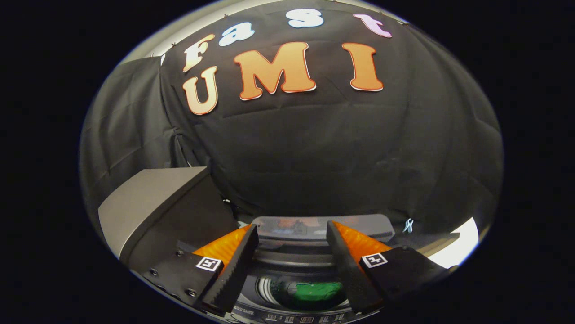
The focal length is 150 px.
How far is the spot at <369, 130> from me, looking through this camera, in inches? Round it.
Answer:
It's 25 inches away.
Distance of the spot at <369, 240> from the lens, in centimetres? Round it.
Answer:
It's about 10 centimetres away.
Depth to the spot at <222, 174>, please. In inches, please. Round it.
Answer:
The depth is 42 inches.
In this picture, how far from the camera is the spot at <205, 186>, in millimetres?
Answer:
It's roughly 275 millimetres from the lens.
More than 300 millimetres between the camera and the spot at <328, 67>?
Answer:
Yes.
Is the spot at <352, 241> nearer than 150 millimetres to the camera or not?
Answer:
Yes.
